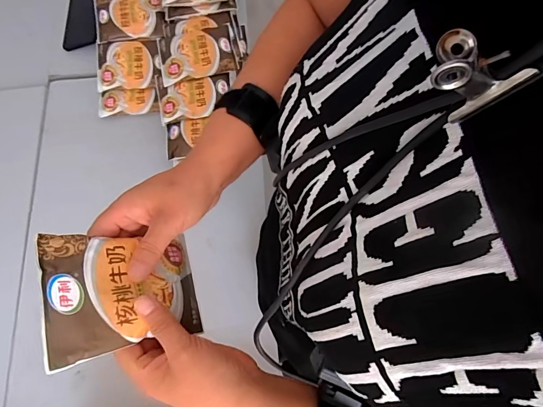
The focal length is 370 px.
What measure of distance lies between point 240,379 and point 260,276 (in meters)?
0.230

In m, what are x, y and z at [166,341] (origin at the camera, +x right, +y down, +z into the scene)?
(-0.079, 0.104, 0.276)

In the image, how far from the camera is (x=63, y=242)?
28.8cm

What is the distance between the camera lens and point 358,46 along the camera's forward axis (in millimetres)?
231

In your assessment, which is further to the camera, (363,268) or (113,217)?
(113,217)

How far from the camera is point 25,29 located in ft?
3.807

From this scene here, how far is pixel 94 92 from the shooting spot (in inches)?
28.55

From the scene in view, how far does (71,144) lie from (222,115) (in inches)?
17.73

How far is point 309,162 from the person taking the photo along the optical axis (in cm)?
27.0

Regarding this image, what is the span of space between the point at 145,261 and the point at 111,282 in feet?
0.099

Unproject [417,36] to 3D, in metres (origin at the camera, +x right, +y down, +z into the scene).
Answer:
(0.077, -0.088, 0.201)

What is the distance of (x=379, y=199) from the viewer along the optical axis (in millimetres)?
224

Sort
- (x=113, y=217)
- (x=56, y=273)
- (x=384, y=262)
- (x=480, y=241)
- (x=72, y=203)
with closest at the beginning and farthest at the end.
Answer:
(x=480, y=241) → (x=384, y=262) → (x=56, y=273) → (x=113, y=217) → (x=72, y=203)

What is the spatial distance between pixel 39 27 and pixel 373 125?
4.449 feet

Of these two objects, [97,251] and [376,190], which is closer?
[376,190]

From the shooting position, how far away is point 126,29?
0.696m

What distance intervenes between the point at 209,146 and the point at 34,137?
0.871m

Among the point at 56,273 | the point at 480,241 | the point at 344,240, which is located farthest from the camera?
the point at 56,273

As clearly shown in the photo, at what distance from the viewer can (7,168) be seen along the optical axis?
3.220ft

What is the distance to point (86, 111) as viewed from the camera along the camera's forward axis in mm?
707

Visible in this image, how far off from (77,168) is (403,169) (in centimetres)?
62.5

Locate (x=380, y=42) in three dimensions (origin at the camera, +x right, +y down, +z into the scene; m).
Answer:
(0.063, -0.093, 0.219)
